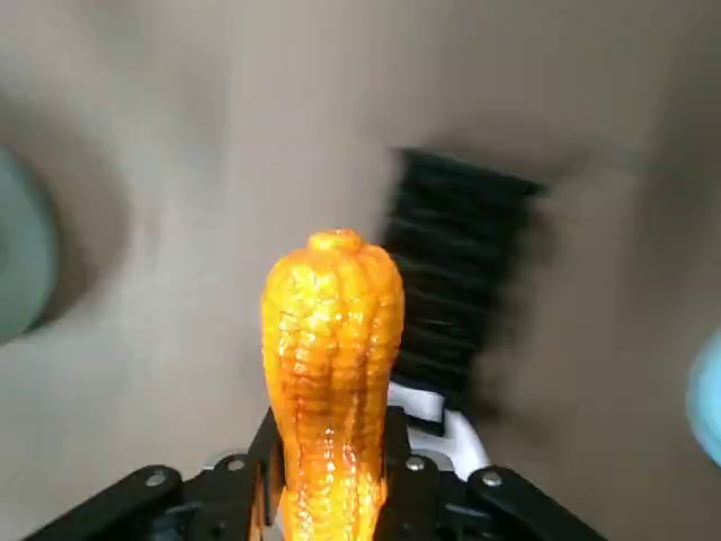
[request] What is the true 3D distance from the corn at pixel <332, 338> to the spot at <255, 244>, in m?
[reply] Measured in 3D, the distance from the corn at pixel <332, 338> to the spot at <255, 244> is 0.351 metres.
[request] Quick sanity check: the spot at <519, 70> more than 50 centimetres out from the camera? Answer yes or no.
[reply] No.
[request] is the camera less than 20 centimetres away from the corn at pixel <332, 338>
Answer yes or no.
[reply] Yes.
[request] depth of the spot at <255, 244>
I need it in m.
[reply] The spot at <255, 244> lies at roughly 0.450 metres from the camera.
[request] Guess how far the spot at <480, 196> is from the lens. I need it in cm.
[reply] The spot at <480, 196> has a depth from the camera of 36.8 centimetres.
